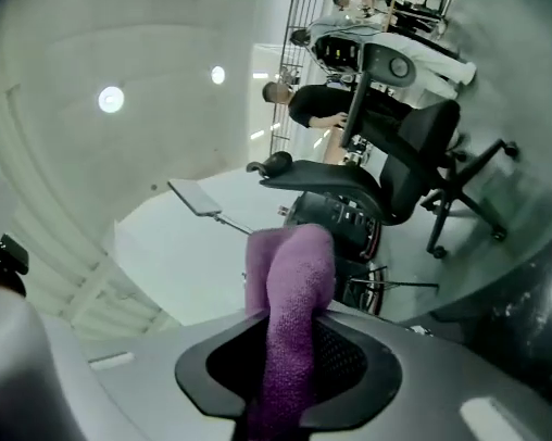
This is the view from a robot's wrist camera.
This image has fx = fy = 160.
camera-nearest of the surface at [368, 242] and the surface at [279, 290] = the surface at [279, 290]
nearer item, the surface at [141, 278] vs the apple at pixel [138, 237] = can't see any apple
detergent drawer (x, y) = not in the image
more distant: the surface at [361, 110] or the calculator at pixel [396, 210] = calculator not visible
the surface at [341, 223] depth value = 167.5 cm
